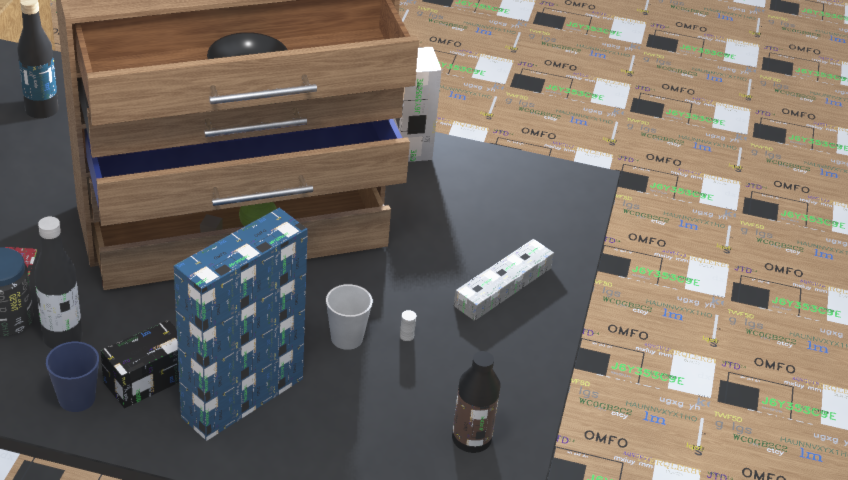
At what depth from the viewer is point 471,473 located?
2129mm

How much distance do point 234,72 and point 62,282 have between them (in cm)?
41.2

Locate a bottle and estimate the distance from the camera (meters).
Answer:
(56,288), 2.165 meters

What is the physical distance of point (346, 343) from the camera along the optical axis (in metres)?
2.29

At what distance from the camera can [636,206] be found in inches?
160.69

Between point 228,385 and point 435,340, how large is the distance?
37.7 cm

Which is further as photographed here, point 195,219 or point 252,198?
point 195,219

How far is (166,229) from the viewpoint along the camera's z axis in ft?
8.07

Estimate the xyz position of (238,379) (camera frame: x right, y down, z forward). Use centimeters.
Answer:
(-26.7, 20.1, 211.2)

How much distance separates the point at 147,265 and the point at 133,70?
1.383 feet

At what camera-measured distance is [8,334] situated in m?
2.25

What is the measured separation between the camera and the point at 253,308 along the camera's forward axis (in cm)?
204.6

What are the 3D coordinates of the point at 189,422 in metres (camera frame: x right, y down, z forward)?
(-0.344, 0.268, 2.151)

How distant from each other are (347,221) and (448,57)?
2230 mm

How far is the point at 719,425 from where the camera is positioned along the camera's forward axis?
11.444ft

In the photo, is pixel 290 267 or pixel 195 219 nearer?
pixel 290 267

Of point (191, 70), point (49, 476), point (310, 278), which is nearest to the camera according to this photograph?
point (191, 70)

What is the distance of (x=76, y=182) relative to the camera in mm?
2412
